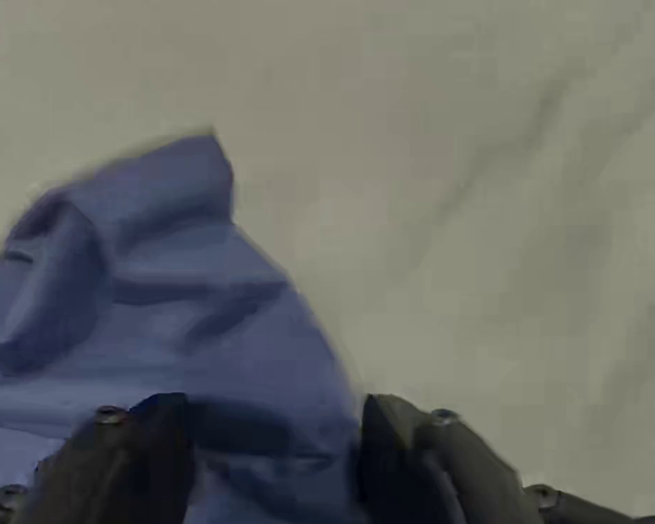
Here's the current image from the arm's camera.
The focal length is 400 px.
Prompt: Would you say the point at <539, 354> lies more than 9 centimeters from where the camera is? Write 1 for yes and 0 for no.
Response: 1

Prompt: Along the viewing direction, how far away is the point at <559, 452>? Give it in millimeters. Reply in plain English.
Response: From the lens, the point at <559, 452> is about 118 millimeters away.

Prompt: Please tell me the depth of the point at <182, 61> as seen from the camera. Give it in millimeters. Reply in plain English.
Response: In this image, the depth of the point at <182, 61> is roughly 200 millimeters.

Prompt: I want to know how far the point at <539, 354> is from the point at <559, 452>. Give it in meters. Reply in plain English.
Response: The point at <559, 452> lies at a distance from the point at <539, 354> of about 0.037 meters.

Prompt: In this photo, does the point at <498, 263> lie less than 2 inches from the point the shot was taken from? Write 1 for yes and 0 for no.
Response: 0

